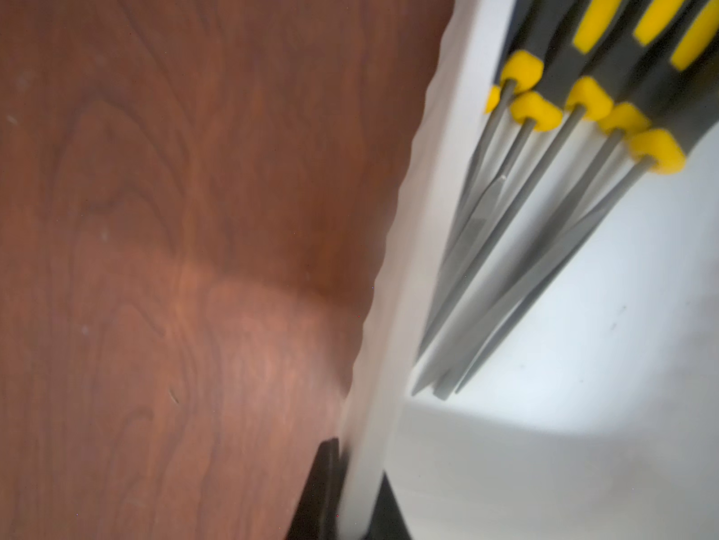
Is the gap between the camera and the spot at (x=629, y=119) smaller than 20 cm?
Yes
From the camera's viewpoint, is the spot at (x=229, y=90) closer in than the spot at (x=140, y=488)?
Yes
Which has the larger distance to the camera, the spot at (x=288, y=59) or the spot at (x=65, y=510)?
spot at (x=65, y=510)
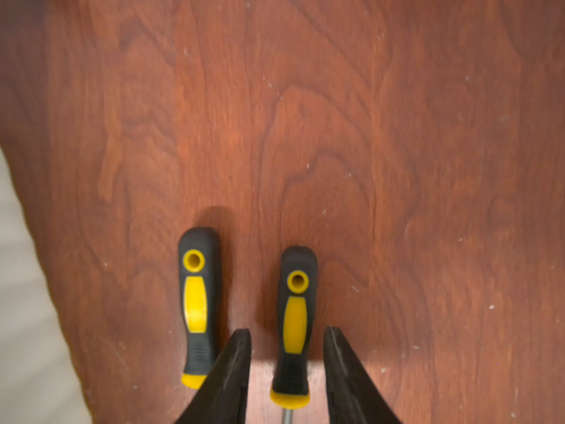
Is the gap between the camera and the spot at (x=169, y=190) smaller than 4 cm?
No
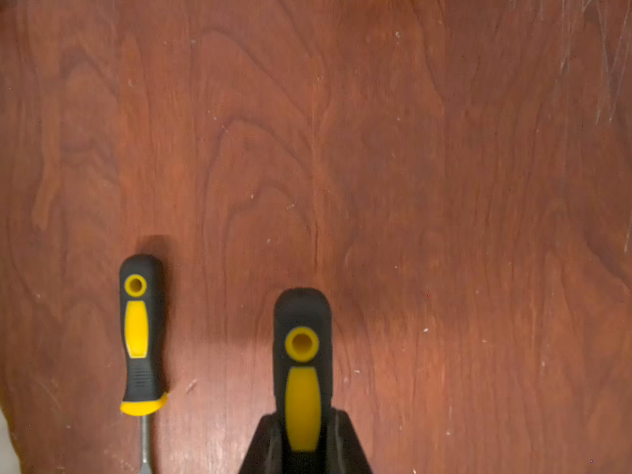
Is the gap between the camera and the spot at (x=307, y=116) smaller than 10 cm?
No
